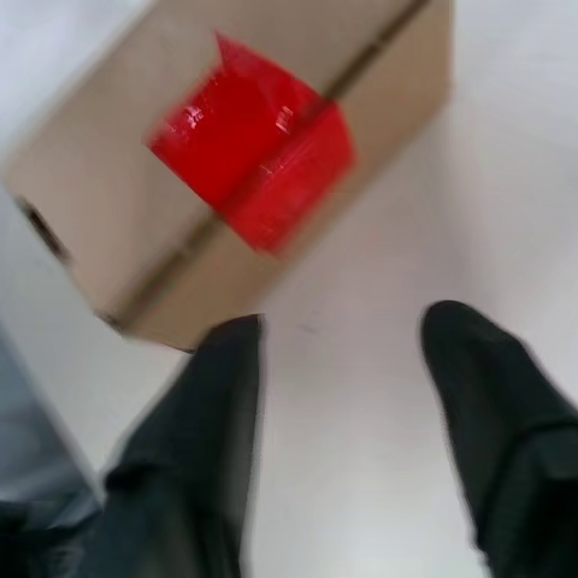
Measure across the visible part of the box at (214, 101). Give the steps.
Real size ≈ 10.0 cm
Opposite edges: (135, 26), (336, 217)
Size in the image = √((336 - 135)² + (217 - 26)²) = 277 px
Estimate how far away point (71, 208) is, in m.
0.156
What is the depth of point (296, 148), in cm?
13.8
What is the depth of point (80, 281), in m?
0.144
